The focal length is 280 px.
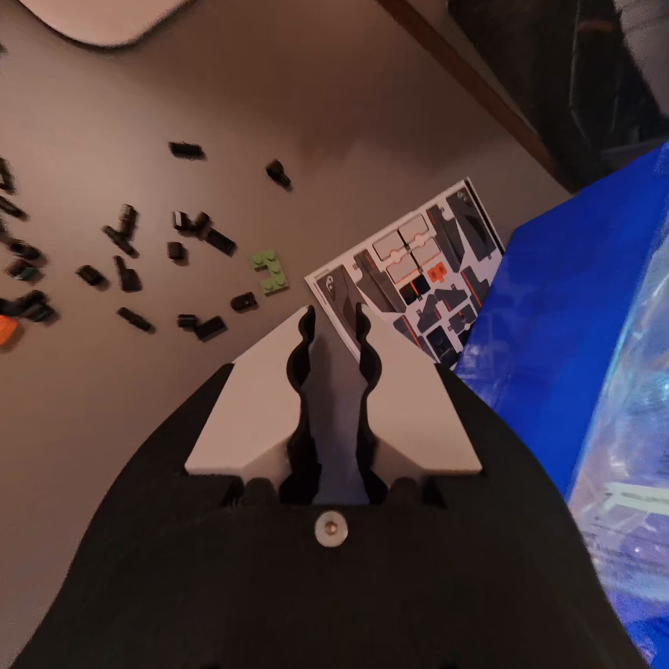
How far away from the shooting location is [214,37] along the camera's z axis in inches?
6.57

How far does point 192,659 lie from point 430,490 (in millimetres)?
48

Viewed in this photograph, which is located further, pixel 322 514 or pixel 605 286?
pixel 605 286

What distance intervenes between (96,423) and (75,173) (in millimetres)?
131

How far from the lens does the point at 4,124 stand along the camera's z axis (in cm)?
13.7

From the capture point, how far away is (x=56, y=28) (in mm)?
141

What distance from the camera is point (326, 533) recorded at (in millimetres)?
51

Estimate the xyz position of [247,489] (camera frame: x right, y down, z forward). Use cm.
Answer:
(-1.8, 3.2, 5.8)

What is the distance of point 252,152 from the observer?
0.568 feet

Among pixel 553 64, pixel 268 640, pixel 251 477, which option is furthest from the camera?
pixel 553 64

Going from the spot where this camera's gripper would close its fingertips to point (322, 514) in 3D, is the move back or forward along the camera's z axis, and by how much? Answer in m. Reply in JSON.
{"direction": "back", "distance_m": 0.101}

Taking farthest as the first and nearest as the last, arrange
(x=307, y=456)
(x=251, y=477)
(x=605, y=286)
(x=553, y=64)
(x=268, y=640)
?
(x=553, y=64), (x=307, y=456), (x=605, y=286), (x=251, y=477), (x=268, y=640)

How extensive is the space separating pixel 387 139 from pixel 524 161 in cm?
13.2

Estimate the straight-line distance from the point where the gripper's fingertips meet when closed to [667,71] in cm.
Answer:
26.0

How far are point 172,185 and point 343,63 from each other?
0.472ft

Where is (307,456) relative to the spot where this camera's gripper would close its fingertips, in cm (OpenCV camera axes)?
(-1.8, 9.3, 2.7)

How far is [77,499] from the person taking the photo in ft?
0.471

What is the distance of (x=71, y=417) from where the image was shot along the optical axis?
14.4 cm

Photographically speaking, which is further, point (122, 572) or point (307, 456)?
point (307, 456)

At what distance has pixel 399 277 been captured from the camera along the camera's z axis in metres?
0.203

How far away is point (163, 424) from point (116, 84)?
0.192 metres

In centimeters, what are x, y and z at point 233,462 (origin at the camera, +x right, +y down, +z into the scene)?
(-2.3, 2.9, 6.4)

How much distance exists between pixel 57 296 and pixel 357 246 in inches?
6.69

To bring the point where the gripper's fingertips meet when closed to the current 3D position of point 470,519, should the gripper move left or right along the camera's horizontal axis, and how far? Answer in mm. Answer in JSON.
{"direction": "right", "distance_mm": 26}

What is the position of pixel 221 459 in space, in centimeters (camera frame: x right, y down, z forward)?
(-2.6, 2.9, 6.4)

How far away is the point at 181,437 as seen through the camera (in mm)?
69
